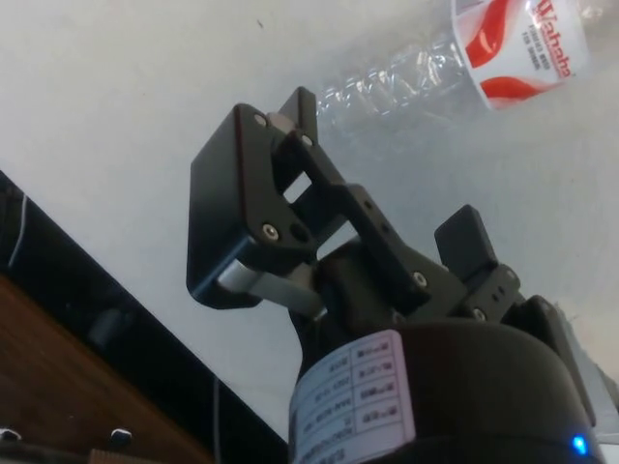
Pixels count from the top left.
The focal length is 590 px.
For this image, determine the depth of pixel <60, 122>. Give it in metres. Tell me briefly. The distance between the lens and pixel <60, 122> is 0.447 m.
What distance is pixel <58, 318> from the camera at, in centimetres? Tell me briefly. Pixel <58, 318> appears at a camera distance of 74.1 cm.
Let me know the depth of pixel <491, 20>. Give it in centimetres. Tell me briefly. Along the camera's viewing axis, pixel <491, 20> is 26.8 cm out.
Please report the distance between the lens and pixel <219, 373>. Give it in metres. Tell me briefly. From where the picture was taken, pixel <219, 373> is about 0.651 m away.
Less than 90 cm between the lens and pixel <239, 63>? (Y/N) Y.
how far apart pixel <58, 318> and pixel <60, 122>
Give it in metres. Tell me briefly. The estimated distance from pixel <60, 122> to pixel <58, 318> is 0.371 m.
